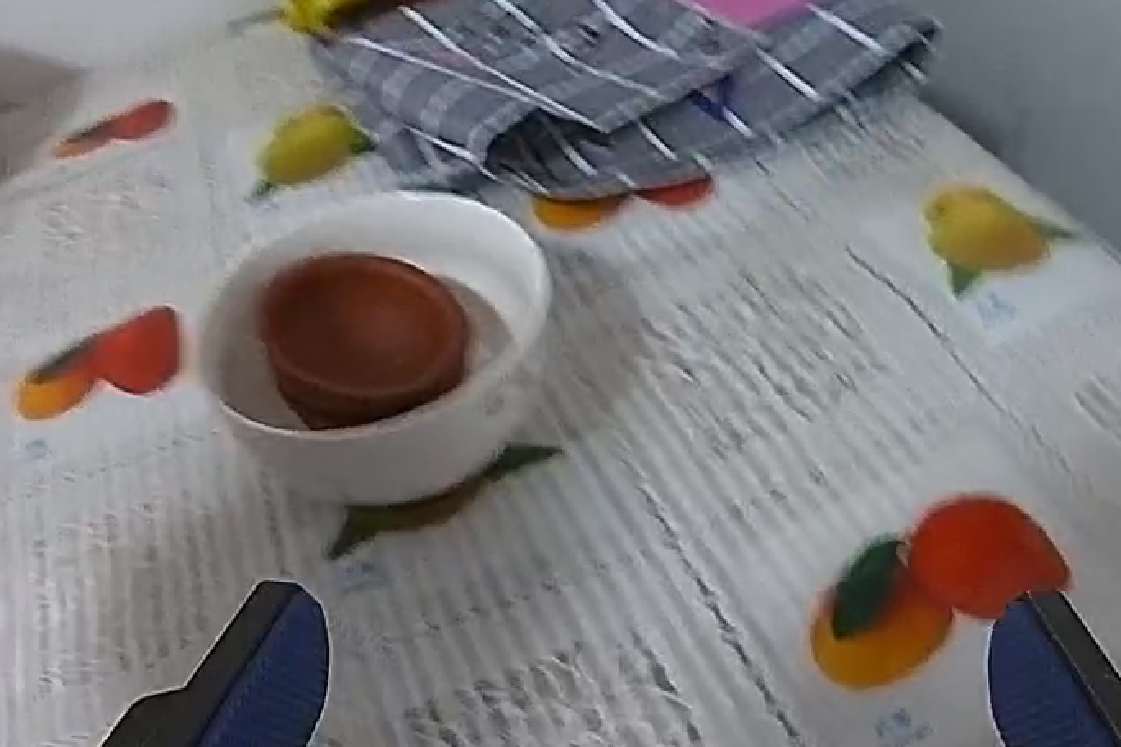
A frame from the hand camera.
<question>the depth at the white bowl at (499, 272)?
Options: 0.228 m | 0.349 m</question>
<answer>0.349 m</answer>
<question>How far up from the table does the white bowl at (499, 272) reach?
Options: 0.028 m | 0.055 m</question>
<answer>0.055 m</answer>
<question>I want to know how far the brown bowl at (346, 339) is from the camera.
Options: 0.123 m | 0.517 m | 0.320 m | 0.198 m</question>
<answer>0.320 m</answer>
